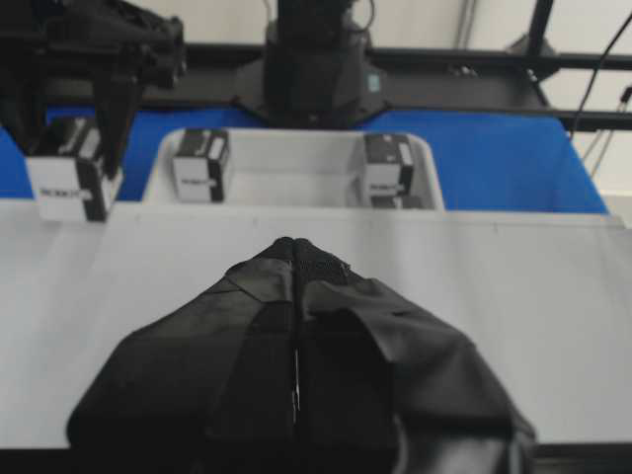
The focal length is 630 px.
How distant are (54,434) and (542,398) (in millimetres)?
316

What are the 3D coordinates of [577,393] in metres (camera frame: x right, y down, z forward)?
(0.180, 0.106, 0.413)

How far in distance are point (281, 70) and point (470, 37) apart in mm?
1001

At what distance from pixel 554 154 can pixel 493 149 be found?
7.0 centimetres

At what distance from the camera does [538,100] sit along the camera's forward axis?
82.2 centimetres

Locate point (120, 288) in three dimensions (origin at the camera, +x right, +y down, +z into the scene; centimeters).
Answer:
(-13.6, 4.2, 46.8)

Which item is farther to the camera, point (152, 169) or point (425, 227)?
point (152, 169)

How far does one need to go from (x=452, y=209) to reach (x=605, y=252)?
0.553ft

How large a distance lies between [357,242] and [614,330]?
0.197m

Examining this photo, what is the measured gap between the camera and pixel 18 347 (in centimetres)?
43.9

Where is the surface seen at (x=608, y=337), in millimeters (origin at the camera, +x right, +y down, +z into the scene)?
(215, 74, 441)

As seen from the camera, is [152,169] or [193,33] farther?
[193,33]

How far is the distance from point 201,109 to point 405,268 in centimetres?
39.7

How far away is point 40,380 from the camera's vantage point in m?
0.421

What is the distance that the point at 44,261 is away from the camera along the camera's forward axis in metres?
0.486

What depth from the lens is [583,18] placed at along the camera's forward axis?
5.127 ft

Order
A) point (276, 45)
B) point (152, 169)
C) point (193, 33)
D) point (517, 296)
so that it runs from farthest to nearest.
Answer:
point (193, 33) → point (276, 45) → point (152, 169) → point (517, 296)

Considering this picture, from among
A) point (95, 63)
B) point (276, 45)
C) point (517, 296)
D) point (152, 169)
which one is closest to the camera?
point (95, 63)

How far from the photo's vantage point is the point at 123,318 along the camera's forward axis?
17.75 inches

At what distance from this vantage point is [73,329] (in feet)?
1.461

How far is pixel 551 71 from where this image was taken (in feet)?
2.943

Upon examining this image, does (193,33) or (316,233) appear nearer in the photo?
(316,233)

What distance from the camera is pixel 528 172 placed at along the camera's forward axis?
2.265ft
